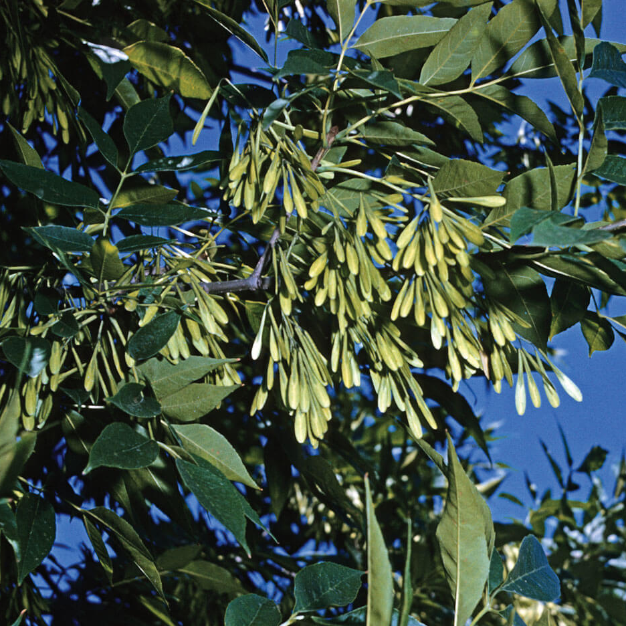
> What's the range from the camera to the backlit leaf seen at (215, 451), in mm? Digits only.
493
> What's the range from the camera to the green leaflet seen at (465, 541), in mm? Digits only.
410
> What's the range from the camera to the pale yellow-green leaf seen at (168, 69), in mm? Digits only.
593
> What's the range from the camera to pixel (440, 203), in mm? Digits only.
498
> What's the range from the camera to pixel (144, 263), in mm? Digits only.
573
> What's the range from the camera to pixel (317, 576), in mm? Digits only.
482
